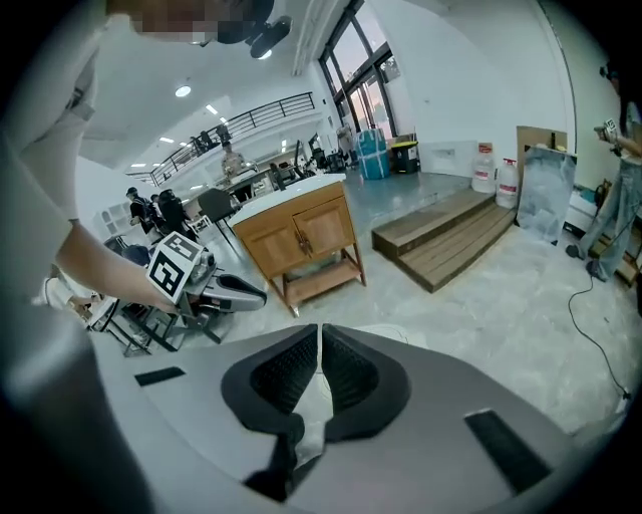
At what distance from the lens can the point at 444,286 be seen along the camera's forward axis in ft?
2.77

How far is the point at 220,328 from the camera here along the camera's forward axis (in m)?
1.20

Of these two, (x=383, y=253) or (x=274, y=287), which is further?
(x=383, y=253)

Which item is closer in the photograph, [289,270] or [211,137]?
[289,270]

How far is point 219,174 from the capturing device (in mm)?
5072

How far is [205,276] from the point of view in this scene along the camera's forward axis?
0.726 feet

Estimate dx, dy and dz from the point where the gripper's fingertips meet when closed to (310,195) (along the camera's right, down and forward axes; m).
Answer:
(-0.049, -0.335, 0.587)

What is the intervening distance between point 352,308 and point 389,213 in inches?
35.84

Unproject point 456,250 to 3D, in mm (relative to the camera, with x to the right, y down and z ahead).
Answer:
(992, -32, 911)

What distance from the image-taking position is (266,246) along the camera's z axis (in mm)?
755

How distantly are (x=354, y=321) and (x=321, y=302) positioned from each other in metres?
0.30

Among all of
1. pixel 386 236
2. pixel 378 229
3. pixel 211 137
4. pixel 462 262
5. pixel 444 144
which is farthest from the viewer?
pixel 211 137

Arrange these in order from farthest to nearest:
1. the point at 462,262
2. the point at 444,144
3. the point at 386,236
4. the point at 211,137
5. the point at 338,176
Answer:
the point at 211,137, the point at 444,144, the point at 386,236, the point at 462,262, the point at 338,176

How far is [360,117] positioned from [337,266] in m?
4.80

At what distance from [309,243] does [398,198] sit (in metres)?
1.34

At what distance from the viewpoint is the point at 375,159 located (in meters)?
2.35

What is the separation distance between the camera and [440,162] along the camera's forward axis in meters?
1.82

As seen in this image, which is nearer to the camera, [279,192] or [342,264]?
[279,192]

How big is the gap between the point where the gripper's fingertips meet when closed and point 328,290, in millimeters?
1103

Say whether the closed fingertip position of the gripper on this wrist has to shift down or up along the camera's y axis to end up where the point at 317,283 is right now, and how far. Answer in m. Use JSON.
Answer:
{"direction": "down", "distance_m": 0.156}

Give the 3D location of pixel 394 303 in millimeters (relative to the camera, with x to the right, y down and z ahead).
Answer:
(463, 312, 898)

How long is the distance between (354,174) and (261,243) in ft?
12.39

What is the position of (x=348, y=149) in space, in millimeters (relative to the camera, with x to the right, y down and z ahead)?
(920, -3694, 4672)

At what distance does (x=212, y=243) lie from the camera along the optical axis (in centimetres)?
271.8

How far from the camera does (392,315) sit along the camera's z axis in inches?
33.04

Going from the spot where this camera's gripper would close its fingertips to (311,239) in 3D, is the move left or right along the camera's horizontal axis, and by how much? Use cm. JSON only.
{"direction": "left", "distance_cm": 5.0}

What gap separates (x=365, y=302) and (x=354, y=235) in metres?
0.47
